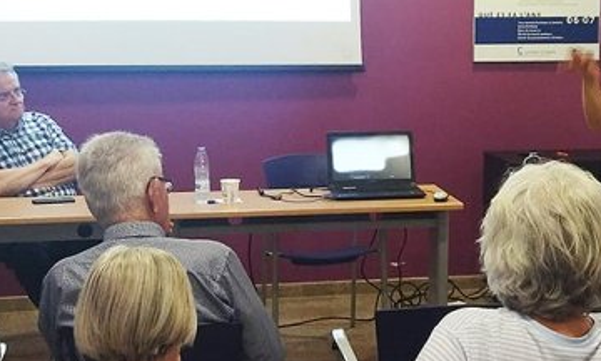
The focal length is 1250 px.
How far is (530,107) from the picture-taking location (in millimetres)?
6506

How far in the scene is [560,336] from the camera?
215 cm

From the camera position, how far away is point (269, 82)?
244 inches

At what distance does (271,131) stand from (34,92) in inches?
45.8

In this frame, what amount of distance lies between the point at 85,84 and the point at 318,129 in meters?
1.17

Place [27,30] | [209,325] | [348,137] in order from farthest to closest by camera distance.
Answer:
[27,30]
[348,137]
[209,325]

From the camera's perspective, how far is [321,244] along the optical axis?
641cm

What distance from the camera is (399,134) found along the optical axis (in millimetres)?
4990

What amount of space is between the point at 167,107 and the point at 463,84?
1527 millimetres

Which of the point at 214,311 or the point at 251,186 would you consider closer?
the point at 214,311

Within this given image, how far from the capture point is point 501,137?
6.49 metres

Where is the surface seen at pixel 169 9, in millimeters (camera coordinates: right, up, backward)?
(-626, 818, -5998)

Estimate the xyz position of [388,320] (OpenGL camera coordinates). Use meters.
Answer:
(0.20, -0.32, -2.85)

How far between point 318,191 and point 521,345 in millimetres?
3028

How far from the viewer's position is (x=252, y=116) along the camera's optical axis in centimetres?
620

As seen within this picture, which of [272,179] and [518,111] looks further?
[518,111]

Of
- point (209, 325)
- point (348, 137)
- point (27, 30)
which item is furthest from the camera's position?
point (27, 30)

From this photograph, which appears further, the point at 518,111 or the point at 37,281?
the point at 518,111

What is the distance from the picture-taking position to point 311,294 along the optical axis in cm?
638

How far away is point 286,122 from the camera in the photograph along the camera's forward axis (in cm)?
624

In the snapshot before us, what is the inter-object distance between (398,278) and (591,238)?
14.0 ft

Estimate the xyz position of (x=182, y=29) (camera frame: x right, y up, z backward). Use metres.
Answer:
(-0.56, 0.73, -6.02)

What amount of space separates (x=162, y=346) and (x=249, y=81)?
161 inches
